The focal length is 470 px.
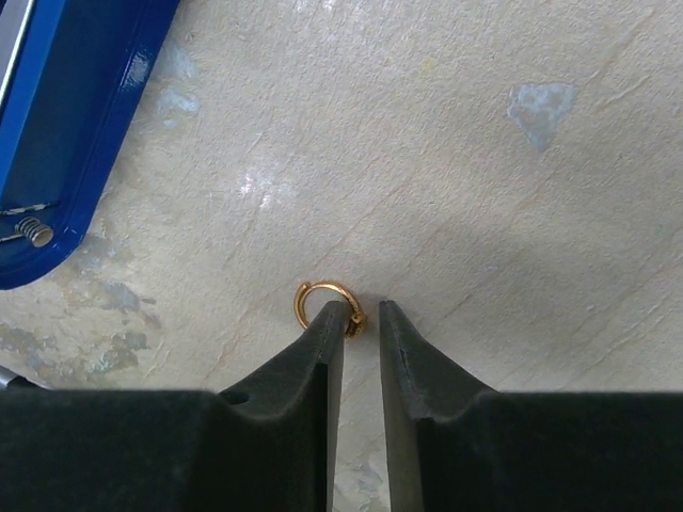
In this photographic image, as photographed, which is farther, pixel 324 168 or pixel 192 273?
pixel 192 273

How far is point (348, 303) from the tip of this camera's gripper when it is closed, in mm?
6

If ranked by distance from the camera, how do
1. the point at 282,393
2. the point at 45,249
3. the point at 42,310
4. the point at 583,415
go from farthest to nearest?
the point at 42,310, the point at 45,249, the point at 282,393, the point at 583,415

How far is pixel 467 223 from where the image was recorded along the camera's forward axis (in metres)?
0.136

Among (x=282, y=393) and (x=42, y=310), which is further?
(x=42, y=310)

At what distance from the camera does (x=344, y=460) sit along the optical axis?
179 mm

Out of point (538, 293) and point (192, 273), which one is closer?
point (538, 293)

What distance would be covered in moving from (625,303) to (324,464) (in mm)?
102

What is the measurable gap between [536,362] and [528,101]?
0.080m

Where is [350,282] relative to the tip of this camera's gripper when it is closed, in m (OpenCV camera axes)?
(-0.003, -0.009, 0.002)

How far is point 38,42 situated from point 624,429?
13.4 cm

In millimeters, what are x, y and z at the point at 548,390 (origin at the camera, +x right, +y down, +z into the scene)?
(70, 46, 152)

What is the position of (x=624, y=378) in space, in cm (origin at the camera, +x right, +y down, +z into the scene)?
(9.0, 3.9, 14.0)

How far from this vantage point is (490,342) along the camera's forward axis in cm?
14.7

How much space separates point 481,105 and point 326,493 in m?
0.102

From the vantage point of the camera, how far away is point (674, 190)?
11.9 centimetres

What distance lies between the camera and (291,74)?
13.3 cm

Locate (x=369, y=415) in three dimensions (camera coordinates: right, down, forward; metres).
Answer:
(0.010, 0.058, 0.168)

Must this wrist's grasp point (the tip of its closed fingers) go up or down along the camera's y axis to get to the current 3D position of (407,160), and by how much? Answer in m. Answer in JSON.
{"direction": "up", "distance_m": 0.045}

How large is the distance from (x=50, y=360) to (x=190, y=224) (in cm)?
9.6

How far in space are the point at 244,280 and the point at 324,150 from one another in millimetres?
53

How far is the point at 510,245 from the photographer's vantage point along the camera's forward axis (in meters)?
0.135

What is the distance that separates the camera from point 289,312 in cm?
16.1

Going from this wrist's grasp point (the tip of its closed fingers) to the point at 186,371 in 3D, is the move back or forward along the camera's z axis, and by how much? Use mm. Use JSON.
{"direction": "forward", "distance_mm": 32}

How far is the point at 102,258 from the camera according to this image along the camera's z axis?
0.562 ft

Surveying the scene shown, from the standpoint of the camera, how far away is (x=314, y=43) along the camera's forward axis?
12.9 cm

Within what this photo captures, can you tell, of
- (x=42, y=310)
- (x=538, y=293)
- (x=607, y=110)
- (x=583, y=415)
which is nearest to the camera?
(x=583, y=415)
